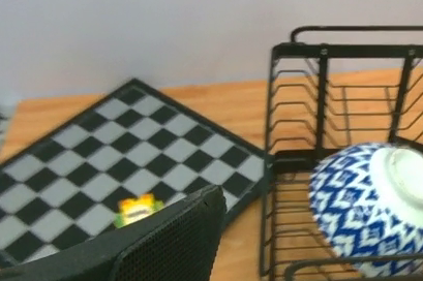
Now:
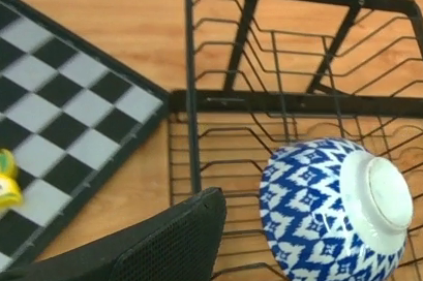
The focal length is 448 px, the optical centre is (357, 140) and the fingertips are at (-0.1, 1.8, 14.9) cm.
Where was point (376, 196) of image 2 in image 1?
[400, 177]
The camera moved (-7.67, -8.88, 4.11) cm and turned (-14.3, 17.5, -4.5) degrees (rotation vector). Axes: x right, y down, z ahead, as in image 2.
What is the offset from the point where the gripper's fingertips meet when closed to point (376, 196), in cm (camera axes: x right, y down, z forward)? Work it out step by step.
Match in image 1: (400, 177)
Lens distortion: small
Corrected for the turn = (400, 177) rotated by (14.3, -17.5, 4.5) degrees = (262, 61)
Disparity in y = 61 - 196 = -135 px
Pixels from centre = 61 - 140 = -79 px
Depth = (focal length * move down - pixels from centre * move ahead) / disparity = (448 * (-8.88) - (-79) * 4.11) / (-135) = (-3978.24 - (-324.69)) / (-135) = -3653.55 / (-135) = 27.1 cm
Right of the camera = (x - centre x) * depth / focal length = (376 - 357) * 27.1 / 448 = 1.1 cm
Down from the camera = (y - centre y) * depth / focal length = (196 - 140) * 27.1 / 448 = 3.4 cm
Offset = (right, down, depth) - fingertips = (1.1, 3.4, 27.1) - (-0.1, 1.8, 14.9) = (1.2, 1.6, 12.2) cm
Would the fingertips close on that exact spot? no
